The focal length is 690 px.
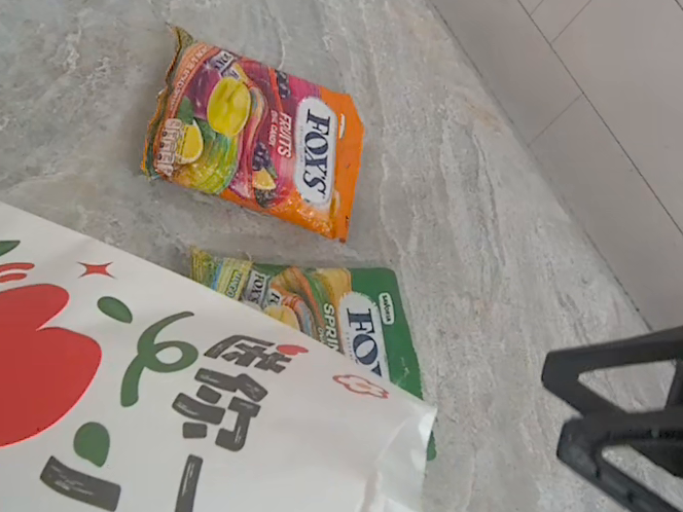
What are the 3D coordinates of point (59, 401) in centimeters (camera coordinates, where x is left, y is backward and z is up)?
(8.8, -22.2, -4.2)

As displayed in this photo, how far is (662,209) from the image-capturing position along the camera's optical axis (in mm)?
686

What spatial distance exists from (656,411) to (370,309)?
0.29 m

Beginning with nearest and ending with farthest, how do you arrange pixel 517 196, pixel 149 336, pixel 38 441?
pixel 38 441, pixel 149 336, pixel 517 196

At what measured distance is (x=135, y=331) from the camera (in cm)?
24.1

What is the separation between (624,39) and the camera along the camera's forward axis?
0.66 meters

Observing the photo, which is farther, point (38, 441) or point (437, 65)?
point (437, 65)

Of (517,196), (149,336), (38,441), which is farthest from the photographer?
(517,196)

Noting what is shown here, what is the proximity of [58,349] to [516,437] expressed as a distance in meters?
0.40

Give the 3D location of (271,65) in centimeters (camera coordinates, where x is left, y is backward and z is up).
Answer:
(6.2, -60.0, 15.6)

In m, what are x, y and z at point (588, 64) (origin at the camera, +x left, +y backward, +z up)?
(-0.258, -0.701, 0.186)

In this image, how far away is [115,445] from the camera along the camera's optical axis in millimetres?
213

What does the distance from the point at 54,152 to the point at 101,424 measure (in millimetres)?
306

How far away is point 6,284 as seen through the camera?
258 mm

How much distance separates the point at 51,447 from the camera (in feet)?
0.70

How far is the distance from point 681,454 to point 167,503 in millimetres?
197

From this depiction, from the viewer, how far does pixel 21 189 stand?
45.2cm

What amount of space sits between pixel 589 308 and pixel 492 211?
127 mm

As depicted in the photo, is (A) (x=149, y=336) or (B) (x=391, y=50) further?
(B) (x=391, y=50)

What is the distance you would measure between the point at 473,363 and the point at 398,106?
24.1 cm

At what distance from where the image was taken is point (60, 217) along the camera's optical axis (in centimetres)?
45.5

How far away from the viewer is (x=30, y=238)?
0.928 ft
